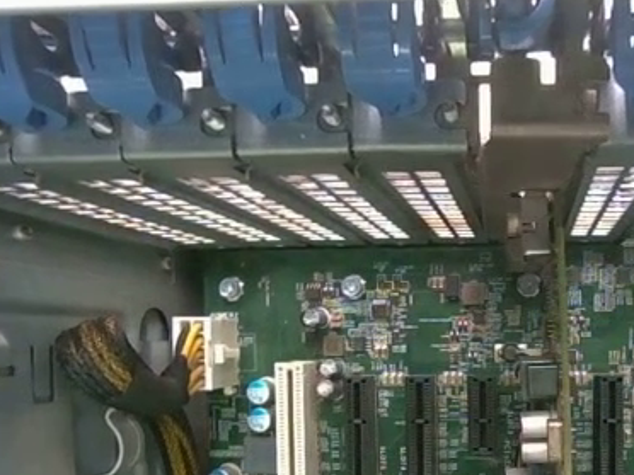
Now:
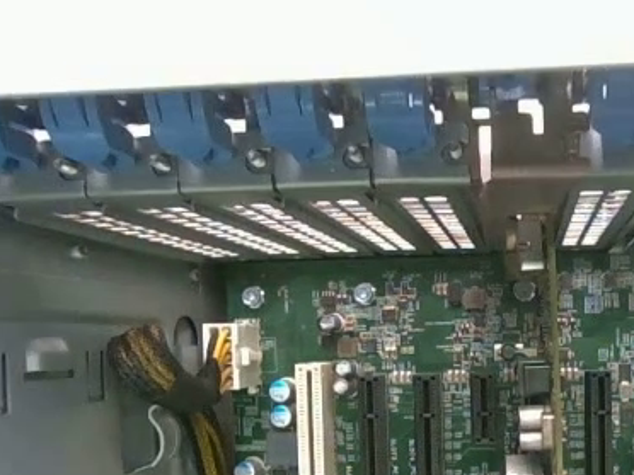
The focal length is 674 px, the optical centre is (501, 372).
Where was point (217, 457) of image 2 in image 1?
[188, 463]
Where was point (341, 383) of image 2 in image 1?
[326, 385]
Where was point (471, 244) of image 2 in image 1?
[470, 232]
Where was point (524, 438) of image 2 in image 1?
[526, 448]
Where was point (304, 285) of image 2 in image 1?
[287, 276]
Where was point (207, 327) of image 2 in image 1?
[177, 321]
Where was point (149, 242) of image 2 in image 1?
[107, 224]
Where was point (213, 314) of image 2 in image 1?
[187, 306]
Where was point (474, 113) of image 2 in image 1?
[473, 68]
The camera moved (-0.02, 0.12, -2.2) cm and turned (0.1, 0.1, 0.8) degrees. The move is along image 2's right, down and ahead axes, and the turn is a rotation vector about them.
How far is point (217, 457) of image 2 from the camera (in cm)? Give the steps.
In image 1: (188, 463)
Lens distortion: small
With the camera's turn undone = (188, 463) rotated by (-0.1, -0.1, -0.8) degrees = (188, 469)
Shift in x = 188 - 217 = -29 px
Pixels from centre = 188 - 501 = -313 px
Depth = (focal length * move right - pixels from centre * move ahead) / shift = (674 * (-0.02) - (-313) * (-2.2)) / (-29) = (-13.48 - 688.6) / (-29) = -702.08 / (-29) = 24.2 cm
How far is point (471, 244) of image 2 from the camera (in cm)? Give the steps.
In image 1: (470, 232)
Lens distortion: small
With the camera's turn undone = (470, 232) rotated by (-0.1, -0.1, -0.8) degrees = (467, 234)
Shift in y = 234 - 244 = -10 px
Pixels from centre = 234 - 372 = -138 px
Depth = (focal length * move down - pixels from centre * move ahead) / shift = (674 * 0.12 - (-138) * (-2.2)) / (-10) = (80.88 - 303.6) / (-10) = -222.72 / (-10) = 22.3 cm
